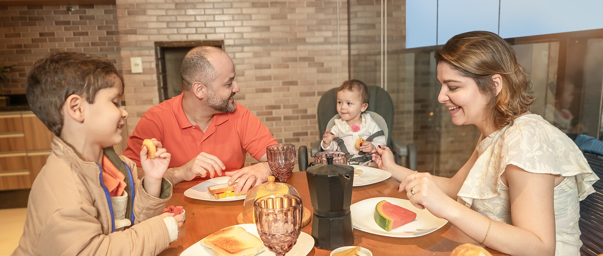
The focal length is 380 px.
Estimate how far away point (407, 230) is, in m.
1.258
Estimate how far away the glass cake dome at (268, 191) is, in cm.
125.1
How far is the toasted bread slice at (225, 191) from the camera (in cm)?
157.2
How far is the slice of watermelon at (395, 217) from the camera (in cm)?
124.6
